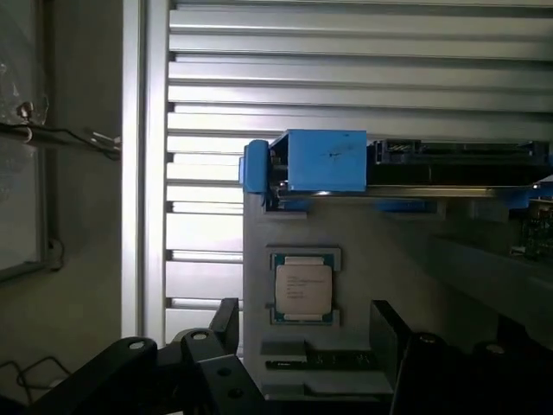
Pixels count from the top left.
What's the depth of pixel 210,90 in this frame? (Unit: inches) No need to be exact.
roughly 11 inches
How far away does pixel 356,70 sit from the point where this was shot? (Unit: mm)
roughly 266 millimetres
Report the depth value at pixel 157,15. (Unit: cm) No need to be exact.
roughly 27 centimetres
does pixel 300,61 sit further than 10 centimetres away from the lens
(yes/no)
yes
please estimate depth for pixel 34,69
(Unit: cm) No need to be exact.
roughly 98 centimetres
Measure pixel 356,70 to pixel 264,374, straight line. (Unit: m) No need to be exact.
roughly 0.24 metres
